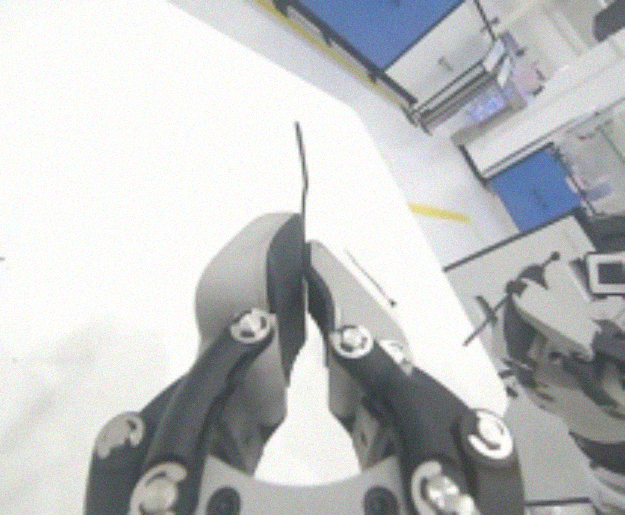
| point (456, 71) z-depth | 372.3 centimeters. |
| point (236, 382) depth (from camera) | 8.3 centimeters. |
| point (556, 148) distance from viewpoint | 373.5 centimeters. |
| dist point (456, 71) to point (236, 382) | 435.7 centimeters. |
